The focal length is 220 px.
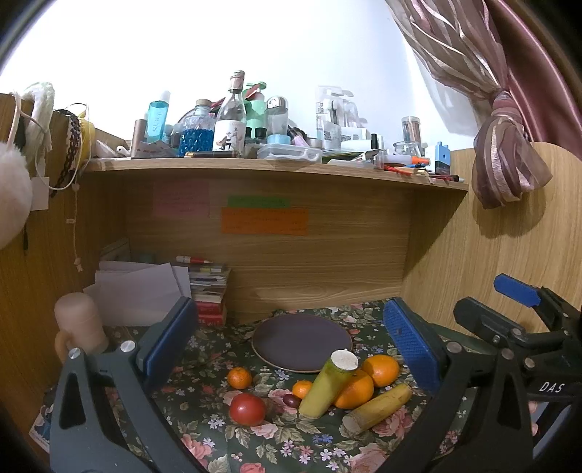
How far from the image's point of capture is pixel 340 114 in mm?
466

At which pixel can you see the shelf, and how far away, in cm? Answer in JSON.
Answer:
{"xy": [276, 166], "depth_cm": 29.7}

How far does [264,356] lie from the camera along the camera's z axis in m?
0.346

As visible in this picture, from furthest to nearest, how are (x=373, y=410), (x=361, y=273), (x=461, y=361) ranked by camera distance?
(x=361, y=273) > (x=373, y=410) > (x=461, y=361)

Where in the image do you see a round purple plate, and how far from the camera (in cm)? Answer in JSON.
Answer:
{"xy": [302, 342], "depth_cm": 41.2}

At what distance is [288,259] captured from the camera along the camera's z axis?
21.62 inches

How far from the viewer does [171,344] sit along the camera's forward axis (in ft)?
0.226

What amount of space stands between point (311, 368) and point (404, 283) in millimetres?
419

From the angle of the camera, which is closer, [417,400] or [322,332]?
[417,400]

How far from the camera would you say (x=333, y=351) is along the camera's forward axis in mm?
380

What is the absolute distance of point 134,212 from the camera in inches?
17.77

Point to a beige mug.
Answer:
[80,328]

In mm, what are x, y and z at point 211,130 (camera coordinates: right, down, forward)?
(-127, -167, 314)

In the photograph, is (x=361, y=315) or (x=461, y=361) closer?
(x=461, y=361)

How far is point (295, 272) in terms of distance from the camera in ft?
1.827

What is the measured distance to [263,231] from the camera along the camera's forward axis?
52.6cm

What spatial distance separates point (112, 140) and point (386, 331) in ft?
2.473

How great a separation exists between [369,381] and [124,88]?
844mm

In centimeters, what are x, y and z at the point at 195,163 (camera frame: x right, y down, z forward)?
(-13.1, -9.8, 27.7)

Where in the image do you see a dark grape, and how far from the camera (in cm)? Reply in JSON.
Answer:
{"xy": [291, 400], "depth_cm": 24.8}

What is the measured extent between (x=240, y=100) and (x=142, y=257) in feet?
1.376
